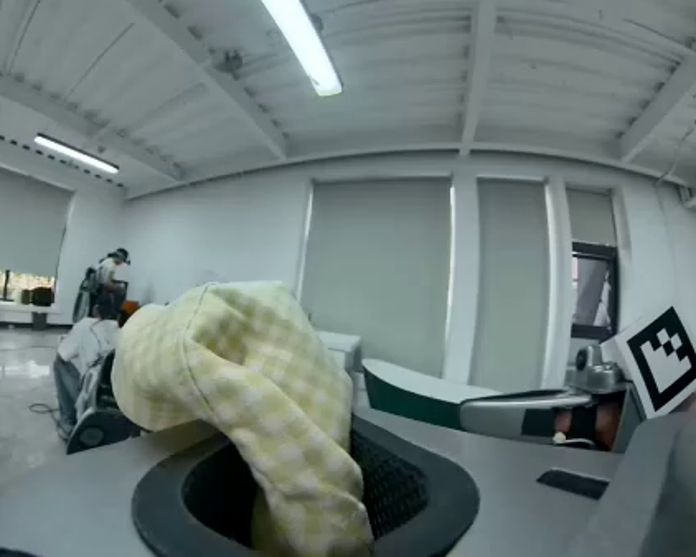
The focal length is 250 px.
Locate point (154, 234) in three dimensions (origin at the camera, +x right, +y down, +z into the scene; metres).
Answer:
(-3.087, -0.746, 3.246)

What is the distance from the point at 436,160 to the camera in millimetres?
2482

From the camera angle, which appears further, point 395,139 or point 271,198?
point 271,198

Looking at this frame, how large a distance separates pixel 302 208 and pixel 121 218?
3819mm

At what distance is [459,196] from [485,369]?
165.4cm

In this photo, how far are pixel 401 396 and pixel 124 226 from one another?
5.23m

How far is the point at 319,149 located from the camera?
2538mm

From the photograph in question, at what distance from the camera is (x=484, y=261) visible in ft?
7.70

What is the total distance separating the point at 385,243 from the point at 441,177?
934mm

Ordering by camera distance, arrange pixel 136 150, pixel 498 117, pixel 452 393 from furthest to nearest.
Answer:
pixel 136 150 → pixel 498 117 → pixel 452 393

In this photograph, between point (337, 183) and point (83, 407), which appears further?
point (337, 183)

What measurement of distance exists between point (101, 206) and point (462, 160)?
5.53 m

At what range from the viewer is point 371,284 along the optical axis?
2572mm

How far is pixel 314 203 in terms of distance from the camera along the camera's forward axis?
285.0 cm

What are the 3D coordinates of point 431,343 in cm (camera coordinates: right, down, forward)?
(81.5, 62.0, 238.4)

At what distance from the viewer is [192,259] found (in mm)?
2973

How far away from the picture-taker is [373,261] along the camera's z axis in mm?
2603

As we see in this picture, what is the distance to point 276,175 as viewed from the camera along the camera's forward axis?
2.86 meters

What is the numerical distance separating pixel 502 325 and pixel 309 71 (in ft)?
8.46

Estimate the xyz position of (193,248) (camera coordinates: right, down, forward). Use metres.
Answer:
(-2.092, -0.439, 2.990)

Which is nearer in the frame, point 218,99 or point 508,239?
point 218,99

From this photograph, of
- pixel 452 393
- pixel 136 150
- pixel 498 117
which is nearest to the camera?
pixel 452 393

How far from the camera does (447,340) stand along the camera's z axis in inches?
89.70
